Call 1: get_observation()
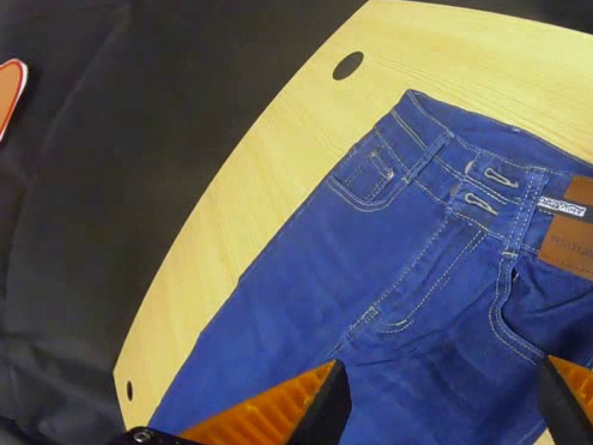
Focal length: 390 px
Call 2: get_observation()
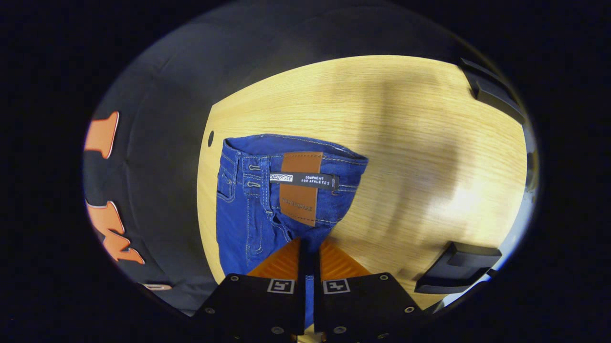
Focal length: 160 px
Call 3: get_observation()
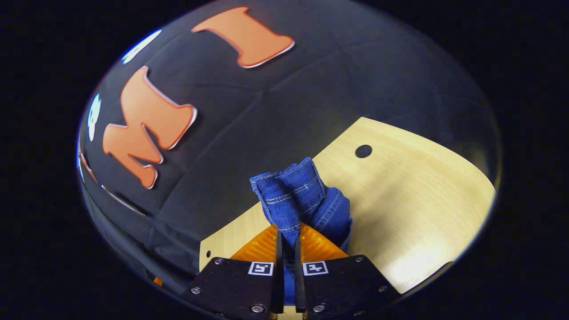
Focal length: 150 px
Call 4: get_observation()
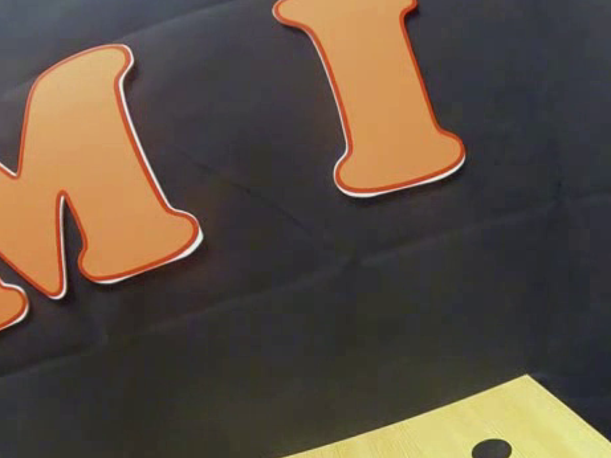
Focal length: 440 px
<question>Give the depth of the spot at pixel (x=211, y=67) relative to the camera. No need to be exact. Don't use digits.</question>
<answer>Forty-four centimetres.</answer>
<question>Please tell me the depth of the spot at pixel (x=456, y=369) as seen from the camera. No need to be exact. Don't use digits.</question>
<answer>Fifty-seven centimetres.</answer>
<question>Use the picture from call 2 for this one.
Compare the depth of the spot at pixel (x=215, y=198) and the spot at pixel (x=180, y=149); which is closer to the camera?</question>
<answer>The spot at pixel (x=215, y=198).</answer>
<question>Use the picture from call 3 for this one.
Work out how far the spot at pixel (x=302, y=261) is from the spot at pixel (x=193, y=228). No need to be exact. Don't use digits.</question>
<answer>Fifty centimetres.</answer>
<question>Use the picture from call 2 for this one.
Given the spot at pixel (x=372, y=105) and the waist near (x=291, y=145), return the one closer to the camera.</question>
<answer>The spot at pixel (x=372, y=105).</answer>
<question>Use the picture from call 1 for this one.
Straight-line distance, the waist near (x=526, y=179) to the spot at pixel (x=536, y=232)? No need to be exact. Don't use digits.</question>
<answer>Four centimetres.</answer>
